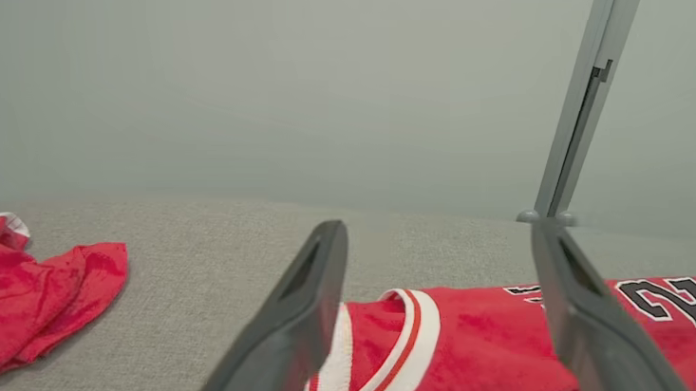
What distance separates the point at 234,132 from the camera?
Options: 132.6 cm | 21.1 cm | 38.9 cm | 71.9 cm
71.9 cm
If I'm looking through this camera, how far away is the point at 145,366?
Options: 16.2 cm | 27.9 cm
27.9 cm
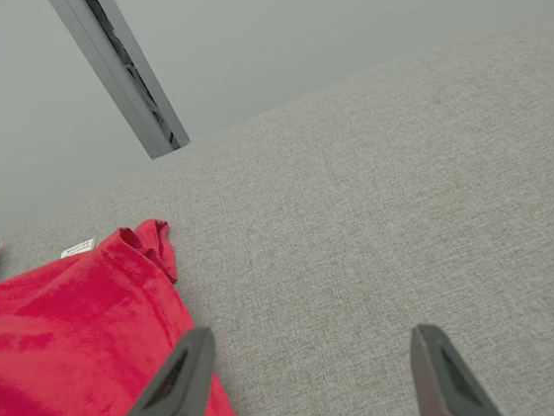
What distance separates the point at 176,88 from the camera?
Options: 35.6 cm | 71.9 cm
71.9 cm
If I'm looking through this camera, how far away is the point at 108,253?
Options: 15.3 cm | 26.1 cm
26.1 cm
